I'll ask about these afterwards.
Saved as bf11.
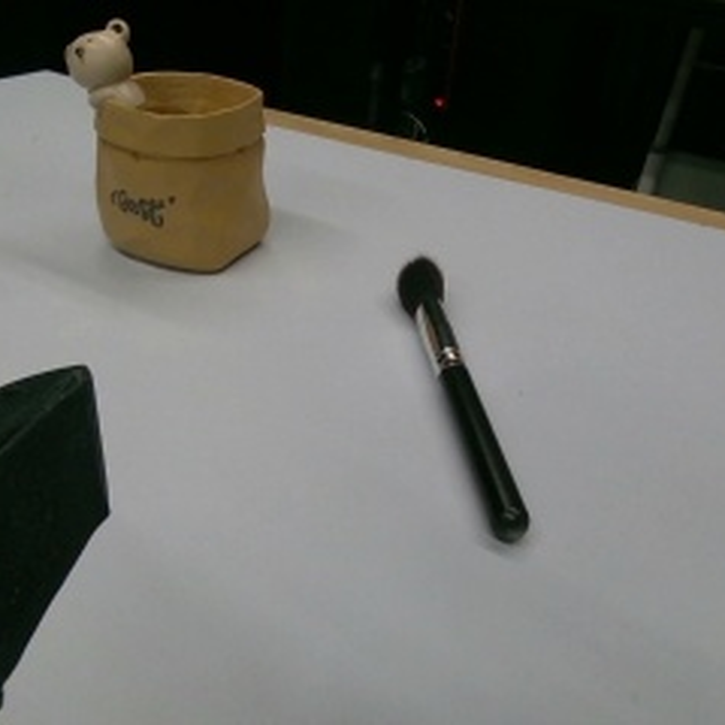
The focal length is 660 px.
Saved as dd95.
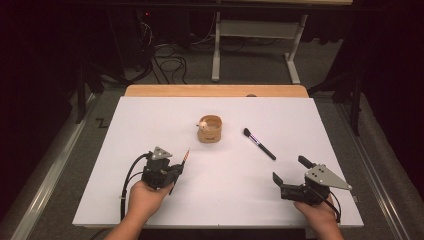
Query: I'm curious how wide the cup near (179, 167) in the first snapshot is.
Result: ~0.08 meters
